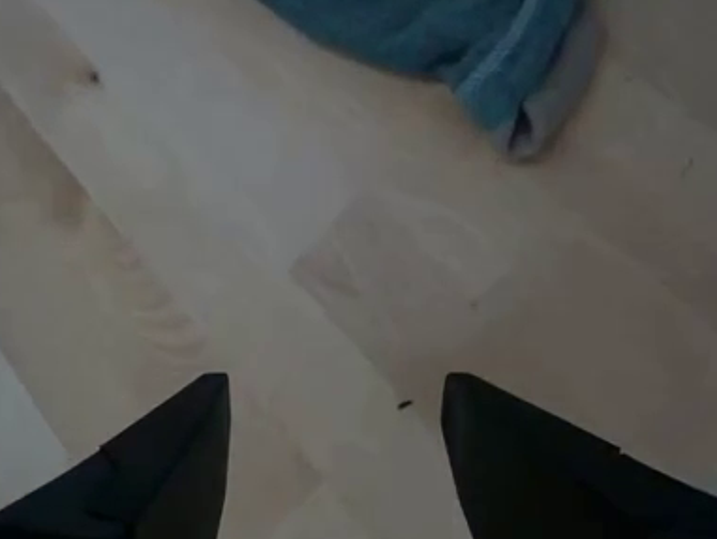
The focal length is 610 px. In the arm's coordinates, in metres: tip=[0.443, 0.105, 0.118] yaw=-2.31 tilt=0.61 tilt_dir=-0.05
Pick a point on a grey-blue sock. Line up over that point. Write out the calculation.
Grey-blue sock: at (425, 19)
Spot straight below the gripper: (440, 374)
Error right in the picture ~ -0.001 m
Error up in the picture ~ 0.124 m
Picture right, in the arm's axes = (cos(yaw), sin(yaw)) = (cos(-2.31), sin(-2.31)) = (-0.674, -0.739)
Picture up, in the arm's axes = (-sin(yaw), cos(yaw)) = (0.739, -0.674)
Move = error right * picture right + error up * picture up = -0.001 * (-0.674, -0.739) + 0.124 * (0.739, -0.674) = (0.092, -0.083) m
Goal = tip + move = (0.443, 0.105) + (0.092, -0.083) = (0.535, 0.022) m
Length of the move = sqrt(0.092**2 + (-0.083)**2) = 0.124 m
Lined up already (within 0.02 m)? 0.124 >= 0.02, so no
